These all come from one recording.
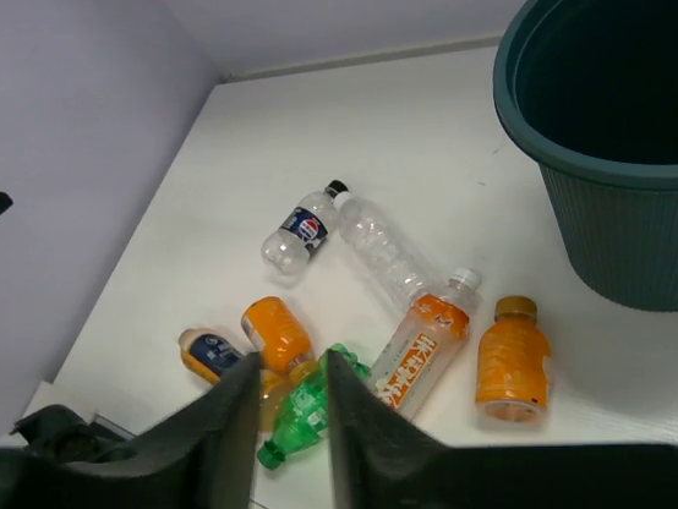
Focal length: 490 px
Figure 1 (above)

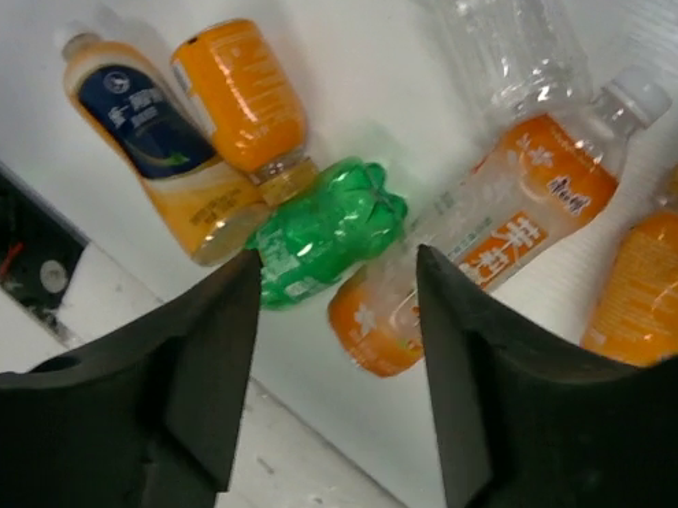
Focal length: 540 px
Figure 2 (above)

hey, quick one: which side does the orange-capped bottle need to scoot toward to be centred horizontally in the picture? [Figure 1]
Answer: left
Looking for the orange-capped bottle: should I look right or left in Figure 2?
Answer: left
